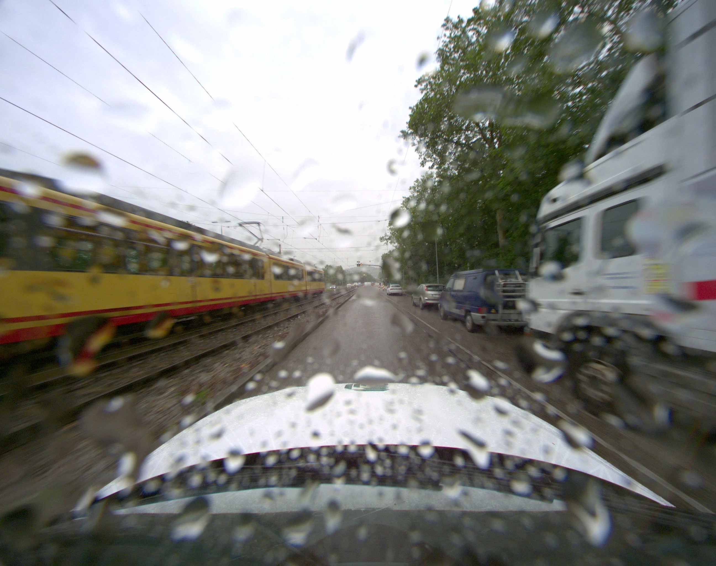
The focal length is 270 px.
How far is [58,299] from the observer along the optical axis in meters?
5.32

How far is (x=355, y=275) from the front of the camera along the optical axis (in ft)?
194

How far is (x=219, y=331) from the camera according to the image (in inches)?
347

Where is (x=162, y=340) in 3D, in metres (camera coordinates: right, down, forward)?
(-5.53, 1.60, 7.39)

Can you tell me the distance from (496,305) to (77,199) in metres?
10.4

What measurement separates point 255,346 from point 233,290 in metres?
6.68

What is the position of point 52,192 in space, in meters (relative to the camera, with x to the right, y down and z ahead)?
(-6.22, -1.75, 5.38)

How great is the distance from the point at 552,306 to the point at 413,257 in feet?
144

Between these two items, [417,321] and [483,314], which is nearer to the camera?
[483,314]

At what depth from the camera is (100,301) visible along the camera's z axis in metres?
6.05

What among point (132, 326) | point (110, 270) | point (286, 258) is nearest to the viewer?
point (110, 270)

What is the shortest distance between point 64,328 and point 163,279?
271cm

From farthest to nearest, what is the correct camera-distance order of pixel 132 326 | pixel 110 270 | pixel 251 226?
pixel 251 226, pixel 132 326, pixel 110 270

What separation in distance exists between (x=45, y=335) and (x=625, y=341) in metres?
9.18

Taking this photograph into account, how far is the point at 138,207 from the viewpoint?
7.56 m

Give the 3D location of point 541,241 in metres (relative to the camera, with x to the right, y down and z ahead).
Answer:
(2.63, -0.57, 3.94)

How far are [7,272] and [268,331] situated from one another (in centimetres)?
549

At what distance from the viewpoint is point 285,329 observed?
9.03m

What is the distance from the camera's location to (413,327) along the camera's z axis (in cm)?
902

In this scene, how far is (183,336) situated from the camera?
323 inches

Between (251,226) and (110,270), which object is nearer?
(110,270)

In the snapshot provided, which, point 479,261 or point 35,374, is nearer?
point 35,374

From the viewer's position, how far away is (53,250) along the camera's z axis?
5375 millimetres
